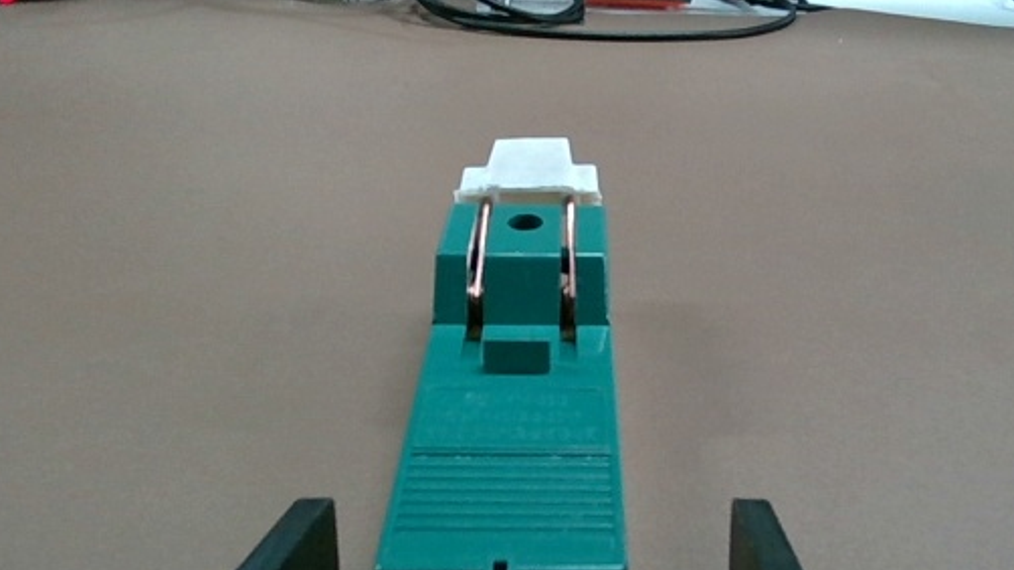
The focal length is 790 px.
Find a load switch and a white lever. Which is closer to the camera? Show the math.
Load switch: pixel (514, 441), depth ≈ 15.5 cm
White lever: pixel (534, 166), depth ≈ 21.9 cm
Depths: 15.5 < 21.9
Closer to the camera: load switch
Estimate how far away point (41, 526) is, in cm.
17.0
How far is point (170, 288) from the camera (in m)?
0.252
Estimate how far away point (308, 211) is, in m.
0.301
